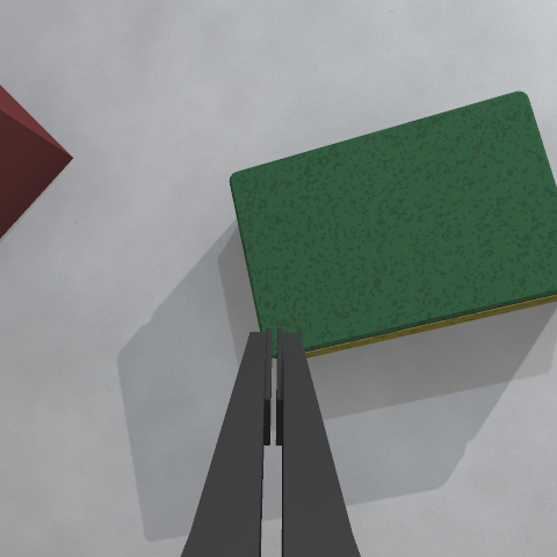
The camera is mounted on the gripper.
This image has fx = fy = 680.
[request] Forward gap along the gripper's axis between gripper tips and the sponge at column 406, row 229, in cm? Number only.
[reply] 7.8
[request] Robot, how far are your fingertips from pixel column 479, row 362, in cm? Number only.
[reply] 11.6
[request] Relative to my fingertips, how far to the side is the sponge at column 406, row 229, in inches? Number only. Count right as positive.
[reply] 1.6
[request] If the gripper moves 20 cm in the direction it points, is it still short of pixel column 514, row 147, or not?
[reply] no
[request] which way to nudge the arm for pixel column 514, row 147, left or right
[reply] right
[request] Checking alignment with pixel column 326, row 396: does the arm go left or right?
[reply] right
